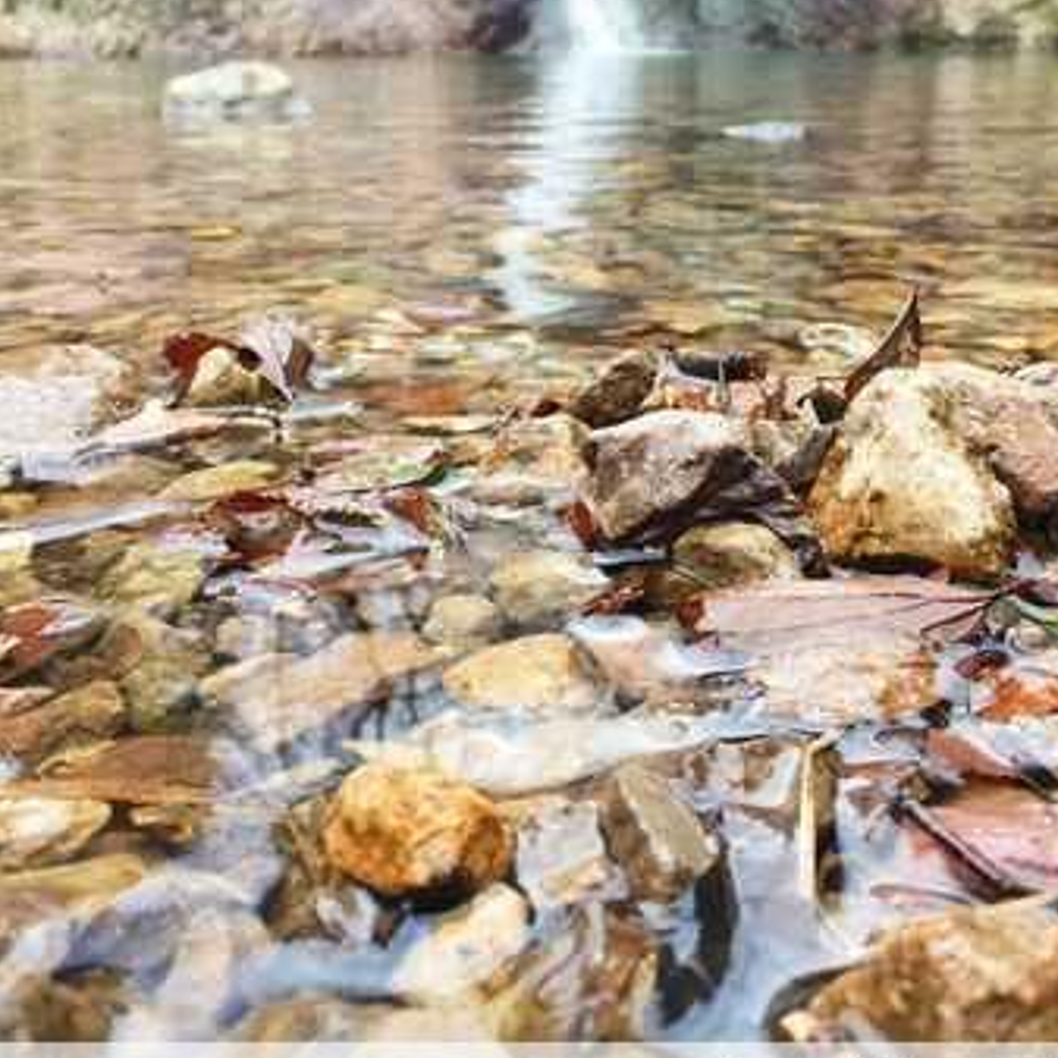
estimated depth of the brown rock near (974, 984) ... 486 millimetres
the large white rock near (949, 466) depth estimate ... 708 millimetres
depth to the leaf floating on water near (842, 610) ... 669 millimetres
the spot at pixel (777, 607) depth (from camera) ... 674 millimetres
the spot at pixel (726, 463) z-depth ... 736 millimetres
the spot at pixel (795, 519) / the leaf floating on water near (842, 610) distance ... 78 millimetres
the spot at pixel (237, 544) observed depth ... 735 millimetres
